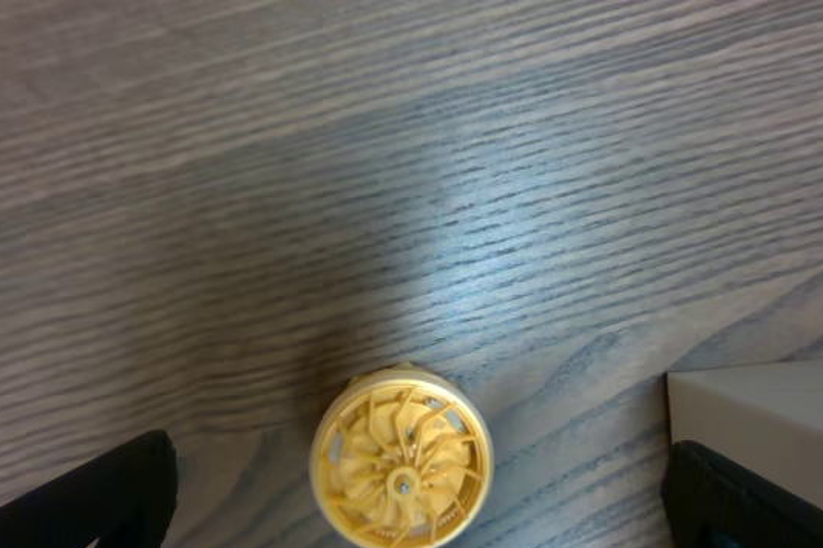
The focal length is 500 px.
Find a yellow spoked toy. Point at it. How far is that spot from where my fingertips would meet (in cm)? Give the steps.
Where the fingertips would meet: pixel (418, 457), depth: about 9.5 cm
Yellow spoked toy: pixel (402, 449), depth: about 14.1 cm
Ahead = object depth - fingertip depth = 14.1 - 9.5 = 4.6 cm
Right of the fingertips: about -0.5 cm
Down from the fingertips: about 1.4 cm
Distance = sqrt(ahead^2 + right^2 + down^2) = sqrt(4.6^2 + (-0.5)^2 + 1.4^2) = 4.8 cm
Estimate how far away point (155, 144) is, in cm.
16.0
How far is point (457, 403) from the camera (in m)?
0.143
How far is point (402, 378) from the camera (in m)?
0.142
